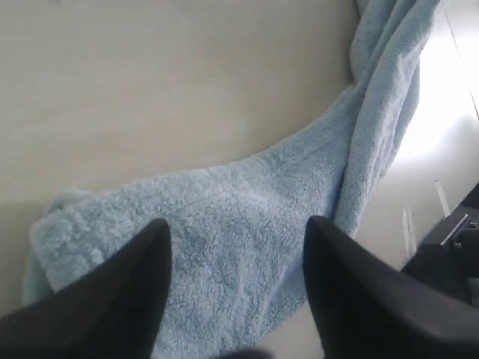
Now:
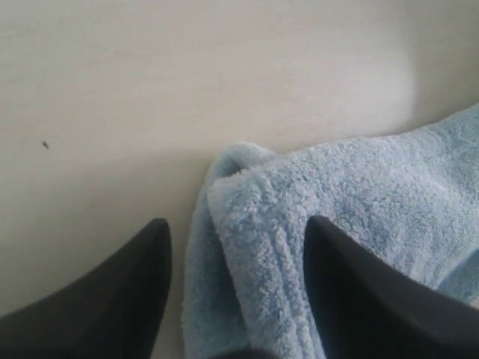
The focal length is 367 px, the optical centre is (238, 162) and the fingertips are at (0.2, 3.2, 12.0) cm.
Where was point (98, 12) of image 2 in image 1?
out of view
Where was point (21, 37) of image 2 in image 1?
out of view
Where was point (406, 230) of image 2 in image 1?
[222, 235]
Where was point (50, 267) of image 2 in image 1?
out of view
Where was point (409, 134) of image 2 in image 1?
[234, 163]
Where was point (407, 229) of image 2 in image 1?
[224, 234]
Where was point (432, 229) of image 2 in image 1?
[250, 231]
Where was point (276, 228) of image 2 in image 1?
[90, 249]
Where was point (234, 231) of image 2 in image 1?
[51, 258]
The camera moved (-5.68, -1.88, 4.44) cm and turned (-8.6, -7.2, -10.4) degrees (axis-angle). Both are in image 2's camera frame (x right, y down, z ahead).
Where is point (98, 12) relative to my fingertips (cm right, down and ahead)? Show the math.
In image 1: out of view, so can't triangulate
Depth ≈ 12.0 cm
Right of the camera = (x − centre x) × depth ÷ focal length = (98 − 238) × 12.0 ÷ 367 = -4.6 cm
Down from the camera = (y − centre y) × depth ÷ focal length = (12 − 162) × 12.0 ÷ 367 = -4.9 cm
From the fingertips = (right, down, depth) − fingertips = (-4.6, -4.9, 12.0) − (0.2, 3.2, 12.0) = (-4.8, -8.1, 0.0) cm
Is that point where the fingertips would close? no
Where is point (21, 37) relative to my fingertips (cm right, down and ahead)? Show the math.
In image 1: out of view, so can't triangulate
Depth ≈ 10.8 cm
Right of the camera = (x − centre x) × depth ÷ focal length = (21 − 238) × 10.8 ÷ 367 = -6.4 cm
Down from the camera = (y − centre y) × depth ÷ focal length = (37 − 162) × 10.8 ÷ 367 = -3.7 cm
From the fingertips = (right, down, depth) − fingertips = (-6.4, -3.7, 10.8) − (0.2, 3.2, 12.0) = (-6.6, -6.9, -1.2) cm
Is that point where the fingertips would close? no
